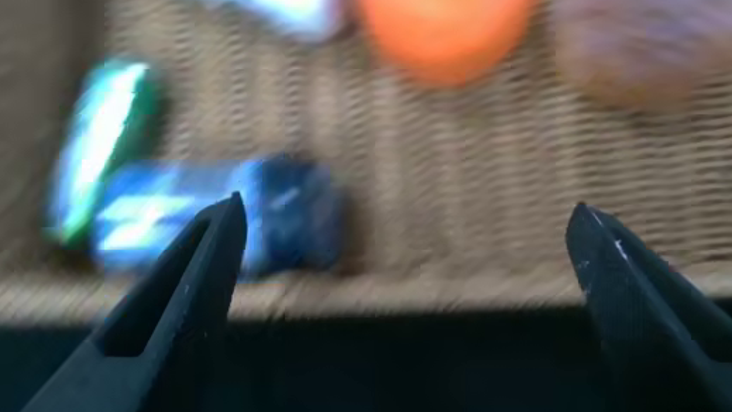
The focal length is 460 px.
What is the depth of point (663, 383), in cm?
8.5
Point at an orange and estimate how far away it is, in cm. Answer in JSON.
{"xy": [446, 26], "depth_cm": 17.1}
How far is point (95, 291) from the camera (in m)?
0.157
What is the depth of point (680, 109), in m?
0.223
